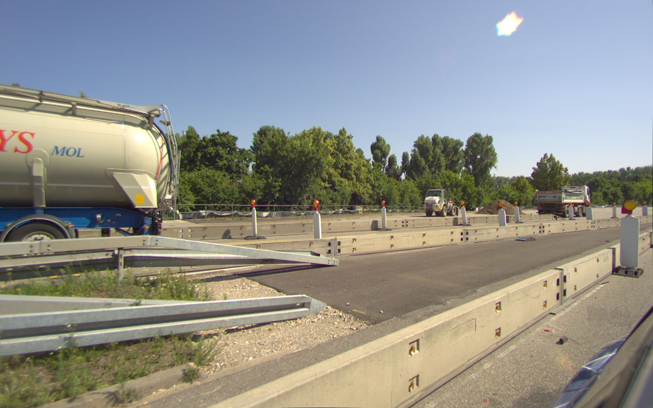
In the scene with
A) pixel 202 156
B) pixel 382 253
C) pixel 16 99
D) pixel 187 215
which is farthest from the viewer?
pixel 202 156

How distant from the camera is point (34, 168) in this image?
7.18 meters

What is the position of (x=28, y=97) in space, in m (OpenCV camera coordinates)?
(-6.49, -2.19, 7.46)

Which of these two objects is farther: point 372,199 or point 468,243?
point 372,199

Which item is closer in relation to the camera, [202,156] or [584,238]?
[584,238]

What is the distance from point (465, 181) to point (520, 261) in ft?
192

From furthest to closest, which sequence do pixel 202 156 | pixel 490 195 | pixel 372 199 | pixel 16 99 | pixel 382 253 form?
pixel 490 195
pixel 372 199
pixel 202 156
pixel 382 253
pixel 16 99

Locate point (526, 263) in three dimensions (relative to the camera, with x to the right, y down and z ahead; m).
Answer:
(5.01, 1.49, 8.28)

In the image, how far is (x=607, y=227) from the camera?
63.7 ft

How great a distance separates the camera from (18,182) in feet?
23.4

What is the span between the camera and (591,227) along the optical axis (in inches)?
731

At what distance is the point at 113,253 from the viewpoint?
211 inches

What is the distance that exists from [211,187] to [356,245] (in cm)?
1827

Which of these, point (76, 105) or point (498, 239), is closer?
point (76, 105)

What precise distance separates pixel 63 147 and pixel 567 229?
2031 cm

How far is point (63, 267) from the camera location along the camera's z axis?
4929 mm

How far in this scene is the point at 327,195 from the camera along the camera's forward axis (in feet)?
118

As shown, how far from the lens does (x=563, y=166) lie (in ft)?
247

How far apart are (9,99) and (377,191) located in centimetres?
4128

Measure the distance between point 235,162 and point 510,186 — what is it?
56934 mm

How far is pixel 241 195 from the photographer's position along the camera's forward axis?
2642cm

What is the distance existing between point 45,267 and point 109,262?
0.79 m

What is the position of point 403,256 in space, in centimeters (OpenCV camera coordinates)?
(228, 151, 943)
